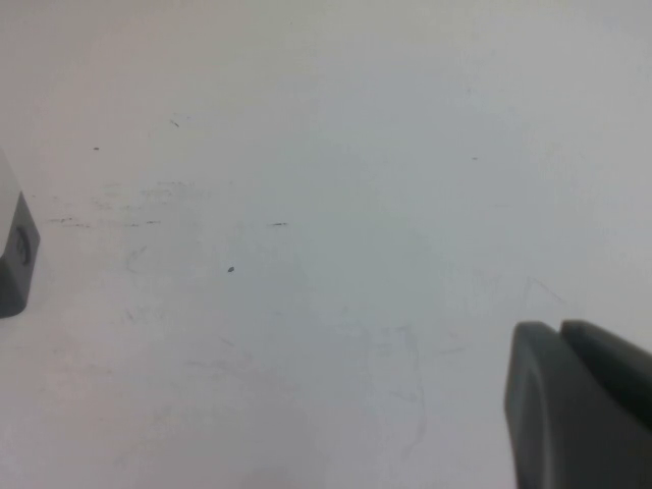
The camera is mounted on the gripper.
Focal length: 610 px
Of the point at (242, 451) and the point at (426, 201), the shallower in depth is the point at (242, 451).
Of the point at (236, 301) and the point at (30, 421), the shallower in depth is the point at (30, 421).
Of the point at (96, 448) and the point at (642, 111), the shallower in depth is the point at (96, 448).
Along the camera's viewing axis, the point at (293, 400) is 0.266 m out.
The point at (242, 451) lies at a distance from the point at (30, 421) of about 0.095 m.
